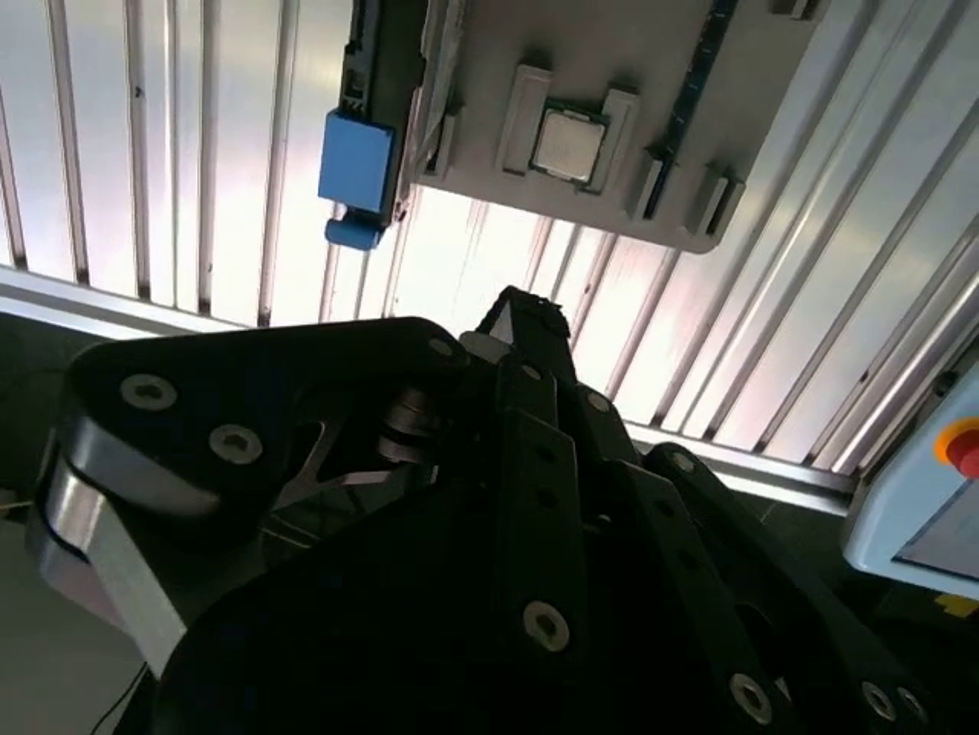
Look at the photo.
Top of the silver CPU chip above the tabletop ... 2.1 cm.
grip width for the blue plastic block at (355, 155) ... 2.0 cm.
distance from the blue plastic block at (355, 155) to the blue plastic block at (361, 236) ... 2.6 cm.
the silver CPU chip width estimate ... 3.2 cm.
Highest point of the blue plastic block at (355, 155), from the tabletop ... 16.2 cm.
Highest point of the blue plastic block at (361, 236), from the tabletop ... 16.5 cm.
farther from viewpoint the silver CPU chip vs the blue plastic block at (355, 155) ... The silver CPU chip.
